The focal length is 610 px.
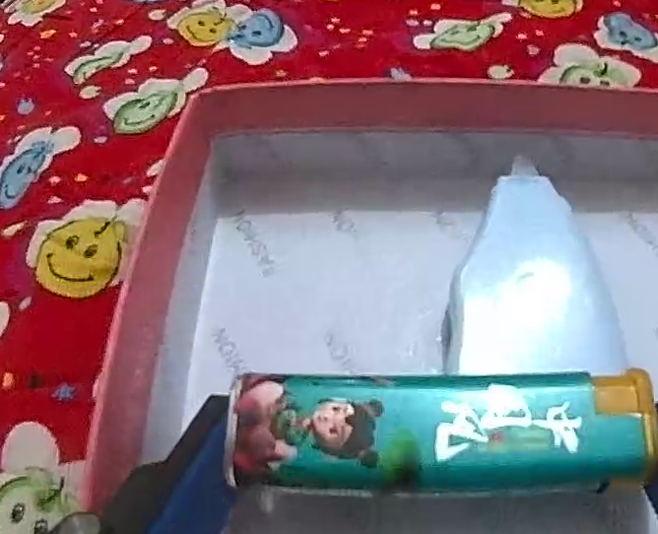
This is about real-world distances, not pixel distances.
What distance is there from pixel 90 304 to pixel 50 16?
0.225 m

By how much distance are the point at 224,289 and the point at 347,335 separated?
0.111ft

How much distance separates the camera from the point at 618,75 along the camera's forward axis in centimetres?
19.2

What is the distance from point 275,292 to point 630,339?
88 millimetres

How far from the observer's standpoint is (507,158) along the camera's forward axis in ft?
0.496

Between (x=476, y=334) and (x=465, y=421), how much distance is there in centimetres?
2.8

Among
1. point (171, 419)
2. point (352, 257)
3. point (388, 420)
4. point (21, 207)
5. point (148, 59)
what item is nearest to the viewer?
point (388, 420)

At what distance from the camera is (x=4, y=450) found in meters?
0.128

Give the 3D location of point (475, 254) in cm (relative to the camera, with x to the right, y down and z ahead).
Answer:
(3.3, -0.3, 13.4)

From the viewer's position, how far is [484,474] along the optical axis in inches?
3.77

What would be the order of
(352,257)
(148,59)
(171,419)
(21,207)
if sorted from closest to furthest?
(171,419) → (352,257) → (21,207) → (148,59)

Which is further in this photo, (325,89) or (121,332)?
(325,89)

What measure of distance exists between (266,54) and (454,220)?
11.7 cm

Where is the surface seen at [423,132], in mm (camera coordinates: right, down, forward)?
(23, -34, 149)

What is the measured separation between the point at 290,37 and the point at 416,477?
0.625ft

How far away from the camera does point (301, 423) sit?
10.5 centimetres

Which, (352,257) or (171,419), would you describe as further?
(352,257)

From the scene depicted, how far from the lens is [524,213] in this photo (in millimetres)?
137

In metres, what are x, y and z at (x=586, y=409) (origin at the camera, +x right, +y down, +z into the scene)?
(0.044, 0.025, 0.096)

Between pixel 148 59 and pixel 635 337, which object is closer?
pixel 635 337

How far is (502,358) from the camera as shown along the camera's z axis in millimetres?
119

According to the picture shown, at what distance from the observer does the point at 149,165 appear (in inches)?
7.21

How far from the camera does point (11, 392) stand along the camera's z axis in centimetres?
13.6
